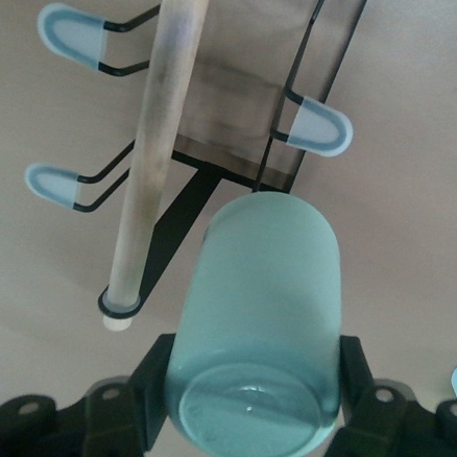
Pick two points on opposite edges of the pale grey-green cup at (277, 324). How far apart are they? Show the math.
Real size ≈ 5.7 cm
Edges: (179, 323), (340, 325)
Size in pixels = √((340 - 179)² + (325 - 323)²) = 161 px
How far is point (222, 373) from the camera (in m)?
0.12
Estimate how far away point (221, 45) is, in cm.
29.4
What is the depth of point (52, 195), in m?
0.19
